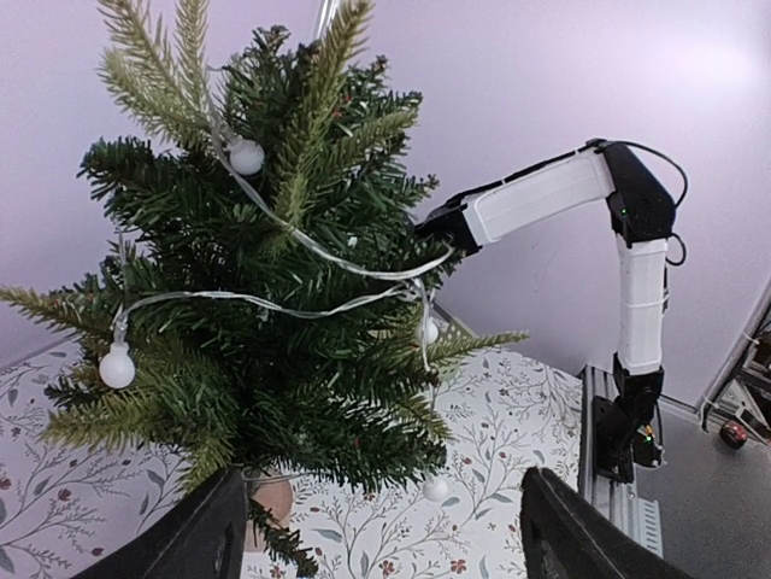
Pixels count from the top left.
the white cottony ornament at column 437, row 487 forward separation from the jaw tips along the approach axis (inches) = 8.7
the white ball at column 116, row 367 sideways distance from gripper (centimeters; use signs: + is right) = -10.8
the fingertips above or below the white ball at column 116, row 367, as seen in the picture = below
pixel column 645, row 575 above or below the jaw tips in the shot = below
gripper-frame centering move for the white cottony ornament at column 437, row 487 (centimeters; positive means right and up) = 6.2, -30.2
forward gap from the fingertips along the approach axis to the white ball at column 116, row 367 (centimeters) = 5.0
